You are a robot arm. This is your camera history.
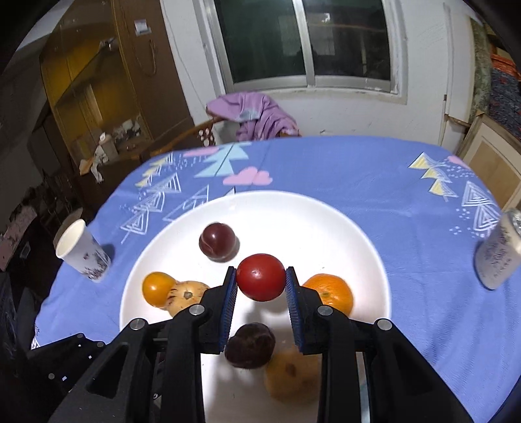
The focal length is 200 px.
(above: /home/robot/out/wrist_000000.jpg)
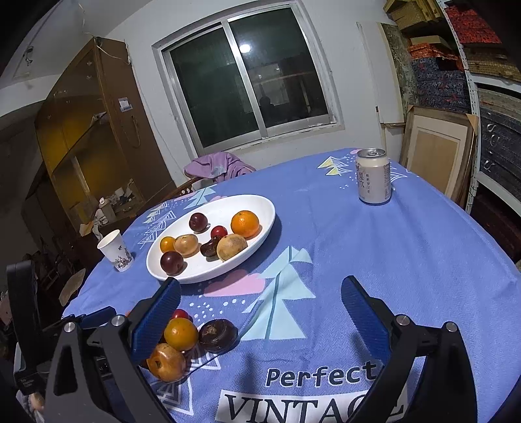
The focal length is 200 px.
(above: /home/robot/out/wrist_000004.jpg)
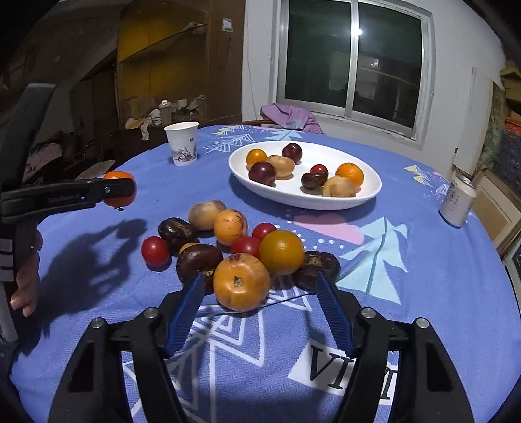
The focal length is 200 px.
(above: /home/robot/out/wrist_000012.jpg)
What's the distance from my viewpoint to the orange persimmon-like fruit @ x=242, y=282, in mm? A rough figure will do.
Somewhere near 138mm.

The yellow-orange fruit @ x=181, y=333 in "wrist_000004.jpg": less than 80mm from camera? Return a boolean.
false

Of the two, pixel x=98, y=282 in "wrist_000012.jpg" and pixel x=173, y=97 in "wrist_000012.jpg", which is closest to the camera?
Looks like pixel x=98, y=282 in "wrist_000012.jpg".

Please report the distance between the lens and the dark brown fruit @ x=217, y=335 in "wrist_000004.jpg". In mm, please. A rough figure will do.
179mm from the camera.

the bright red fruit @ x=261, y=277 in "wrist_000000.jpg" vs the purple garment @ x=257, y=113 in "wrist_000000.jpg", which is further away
The purple garment is the farther one.

